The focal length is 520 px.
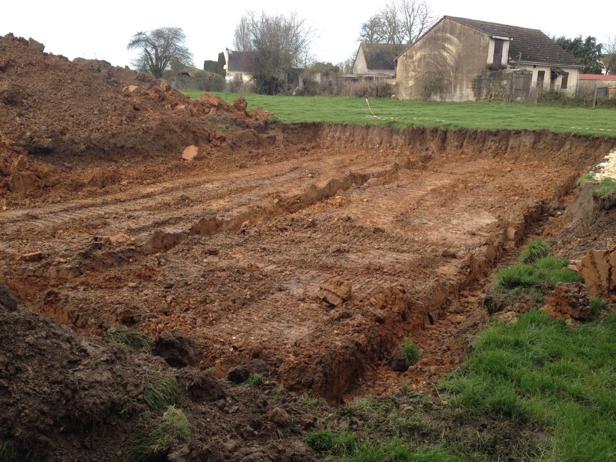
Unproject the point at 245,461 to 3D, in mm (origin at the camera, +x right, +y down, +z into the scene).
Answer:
(-401, 1474, 3305)

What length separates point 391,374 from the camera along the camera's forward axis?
5.25m

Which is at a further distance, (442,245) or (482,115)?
(482,115)

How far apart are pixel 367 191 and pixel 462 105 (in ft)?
56.6

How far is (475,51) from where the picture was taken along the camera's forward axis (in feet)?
105

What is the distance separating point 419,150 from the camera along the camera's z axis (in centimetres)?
1820

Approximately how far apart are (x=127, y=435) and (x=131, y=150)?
13.3 metres

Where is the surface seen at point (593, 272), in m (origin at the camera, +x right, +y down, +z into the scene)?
(3.24, 0.47, 5.87)

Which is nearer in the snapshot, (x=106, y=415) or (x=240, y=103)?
(x=106, y=415)

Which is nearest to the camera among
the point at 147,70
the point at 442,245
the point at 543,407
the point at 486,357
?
the point at 543,407

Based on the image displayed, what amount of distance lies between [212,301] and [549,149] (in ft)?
44.4

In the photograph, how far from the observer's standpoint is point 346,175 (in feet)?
44.8

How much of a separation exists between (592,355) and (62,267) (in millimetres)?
6527

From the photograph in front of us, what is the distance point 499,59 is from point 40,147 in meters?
27.5

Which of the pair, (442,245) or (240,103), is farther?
(240,103)

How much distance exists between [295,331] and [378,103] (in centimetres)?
2596

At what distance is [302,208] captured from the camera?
11.4 meters

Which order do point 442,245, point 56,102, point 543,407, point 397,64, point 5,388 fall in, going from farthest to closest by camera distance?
1. point 397,64
2. point 56,102
3. point 442,245
4. point 543,407
5. point 5,388

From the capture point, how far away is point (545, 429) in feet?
12.3

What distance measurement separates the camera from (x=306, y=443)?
368cm

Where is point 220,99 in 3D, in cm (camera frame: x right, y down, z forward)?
(-366, -551, 2167)

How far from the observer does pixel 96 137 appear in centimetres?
1479

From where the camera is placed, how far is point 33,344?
3674 millimetres
